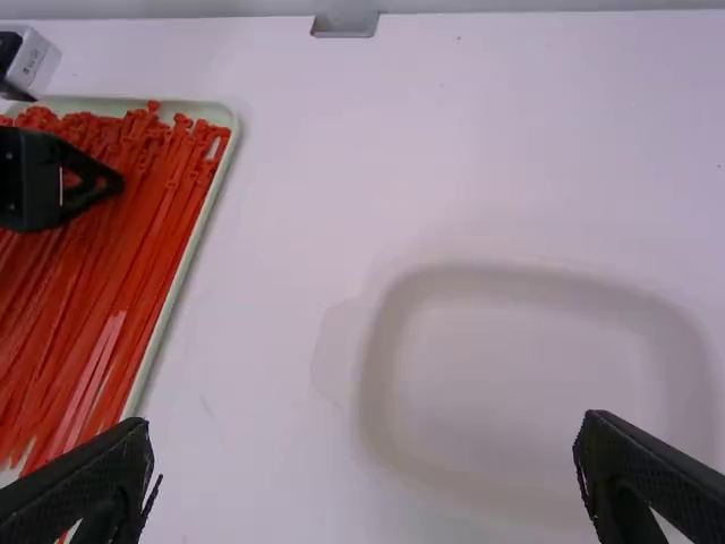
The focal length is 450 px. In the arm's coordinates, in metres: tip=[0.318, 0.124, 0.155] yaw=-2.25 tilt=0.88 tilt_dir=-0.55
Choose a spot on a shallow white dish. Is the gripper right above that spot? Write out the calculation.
Shallow white dish: at (532, 375)
Going straight down, the gripper lands at: (421, 462)
Gap right in the image ≈ 0.071 m
Gap up in the image ≈ 0.049 m
Image right, in the arm's axes = (cos(yaw), sin(yaw)) = (cos(-2.25), sin(-2.25)) = (-0.628, -0.778)
Image up, in the arm's axes = (-sin(yaw), cos(yaw)) = (0.778, -0.628)
Move = gap right × image right + gap up × image up = 0.071 × (-0.628, -0.778) + 0.049 × (0.778, -0.628) = (-0.006, -0.086) m
Goal = tip + move = (0.318, 0.124) + (-0.006, -0.086) = (0.312, 0.038) m
Distance to move = √((-0.006)² + (-0.086)²) = 0.086 m
Lined up (within 0.02 m)? 0.086 ≥ 0.02, so no
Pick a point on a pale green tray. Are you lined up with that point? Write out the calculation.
Pale green tray: at (219, 170)
Going straight down, the gripper lands at: (421, 462)
Gap right in the image ≈ -0.152 m
Gap up in the image ≈ 0.225 m
Image right, in the arm's axes = (cos(yaw), sin(yaw)) = (cos(-2.25), sin(-2.25)) = (-0.628, -0.778)
Image up, in the arm's axes = (-sin(yaw), cos(yaw)) = (0.778, -0.628)
Move = gap right × image right + gap up × image up = -0.152 × (-0.628, -0.778) + 0.225 × (0.778, -0.628) = (0.271, -0.023) m
Goal = tip + move = (0.318, 0.124) + (0.271, -0.023) = (0.589, 0.101) m
Distance to move = √(0.271² + (-0.023)²) = 0.272 m
Lined up (within 0.02 m)? 0.272 ≥ 0.02, so no
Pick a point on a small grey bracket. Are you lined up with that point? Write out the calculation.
Small grey bracket: at (344, 24)
Going straight down, the gripper lands at: (421, 462)
Gap right in the image ≈ -0.049 m
Gap up in the image ≈ 0.393 m
Image right, in the arm's axes = (cos(yaw), sin(yaw)) = (cos(-2.25), sin(-2.25)) = (-0.628, -0.778)
Image up, in the arm's axes = (-sin(yaw), cos(yaw)) = (0.778, -0.628)
Move = gap right × image right + gap up × image up = -0.049 × (-0.628, -0.778) + 0.393 × (0.778, -0.628) = (0.337, -0.209) m
Goal = tip + move = (0.318, 0.124) + (0.337, -0.209) = (0.655, -0.085) m
Distance to move = √(0.337² + (-0.209)²) = 0.397 m
Lined up (within 0.02 m)? 0.397 ≥ 0.02, so no
